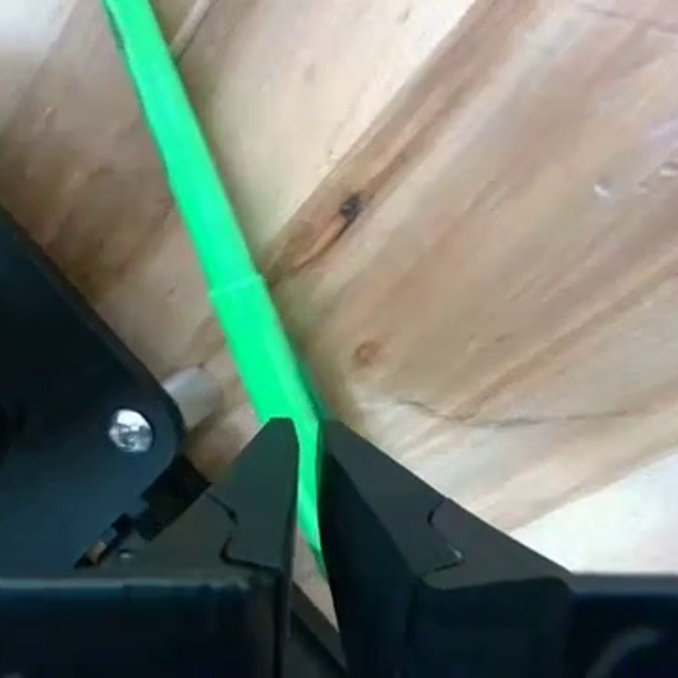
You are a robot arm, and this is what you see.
How far in front of the end effector tip, along its axis, is the green pen? Report lengths in inches.
0.9
What's the lateral misalignment of the green pen relative to the jaws? Report lengths in inches. Use signs: + is right.
-0.7
how far up or down should you move the gripper, in its own frame, to line up on the green pen? Report lengths in inches. Use signs: + is down.
-1.1
